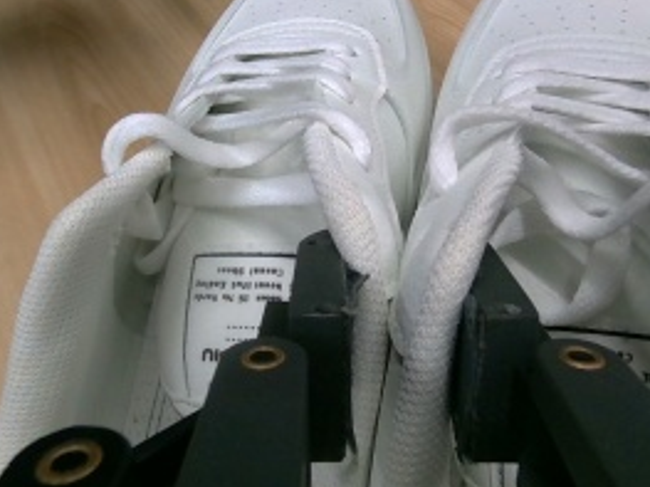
[request] Farther one, the surface at <604, 171> or the surface at <72, 48>?
[reply] the surface at <72, 48>
[request] what is distance of the surface at <515, 330> to the camera
(in centimetres)
[reply] approximately 7.5 cm
[request] Please identify which of the surface at <265, 199> and the surface at <379, 1> is nearest the camera.
[reply] the surface at <265, 199>
[request] What's the range from the camera to the surface at <236, 124>, in centimetres?
[reply] approximately 15.5 cm
[request] Length of the straight line joining the surface at <265, 199> and the surface at <515, 330>, in centimetres?
[reply] approximately 8.9 cm
[request] What is the depth value of the surface at <364, 283>, in centimetres?
[reply] approximately 9.8 cm
[request] how far apart the surface at <604, 171> and the surface at <379, 1>
(in centimetres)
[reply] approximately 11.1 cm
